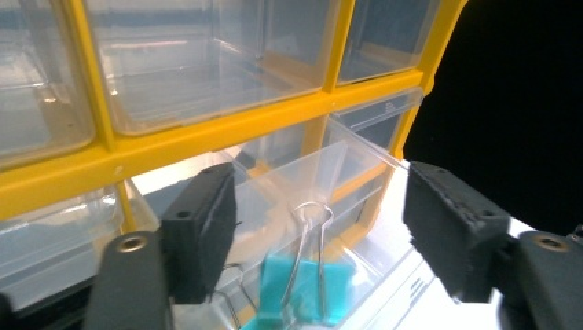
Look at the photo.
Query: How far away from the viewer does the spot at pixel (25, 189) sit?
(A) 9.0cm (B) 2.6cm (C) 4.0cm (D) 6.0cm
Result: A
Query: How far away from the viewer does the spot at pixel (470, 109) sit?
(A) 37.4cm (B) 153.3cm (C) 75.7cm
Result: C
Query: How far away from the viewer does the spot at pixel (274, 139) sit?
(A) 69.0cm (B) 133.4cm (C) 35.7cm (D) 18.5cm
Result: D
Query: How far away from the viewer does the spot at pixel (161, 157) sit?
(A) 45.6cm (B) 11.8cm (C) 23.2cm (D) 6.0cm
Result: B
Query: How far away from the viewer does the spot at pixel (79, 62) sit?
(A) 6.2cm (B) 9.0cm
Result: B
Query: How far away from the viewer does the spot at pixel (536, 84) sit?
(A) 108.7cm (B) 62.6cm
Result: B
